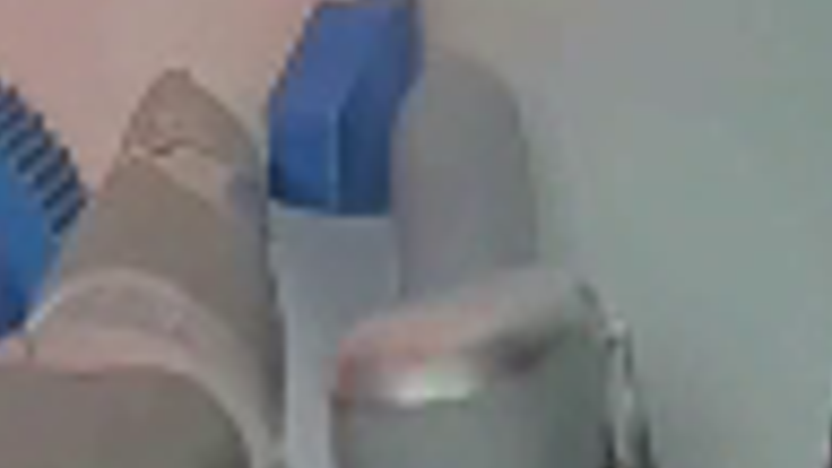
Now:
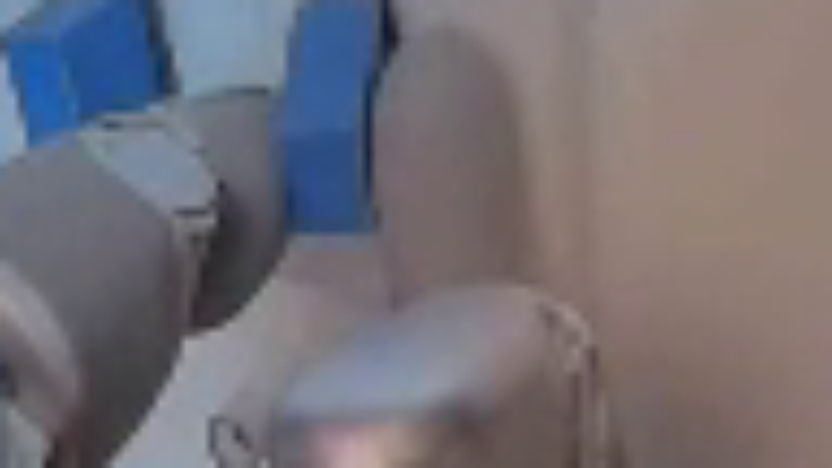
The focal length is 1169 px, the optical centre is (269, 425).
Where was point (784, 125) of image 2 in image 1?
out of view
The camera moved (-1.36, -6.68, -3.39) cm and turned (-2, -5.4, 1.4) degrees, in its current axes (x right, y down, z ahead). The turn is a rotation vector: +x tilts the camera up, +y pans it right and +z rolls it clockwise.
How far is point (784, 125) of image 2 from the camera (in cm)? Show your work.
Same point in image 1: out of view, so can't triangulate
Depth by eye ≈ 11.7 cm
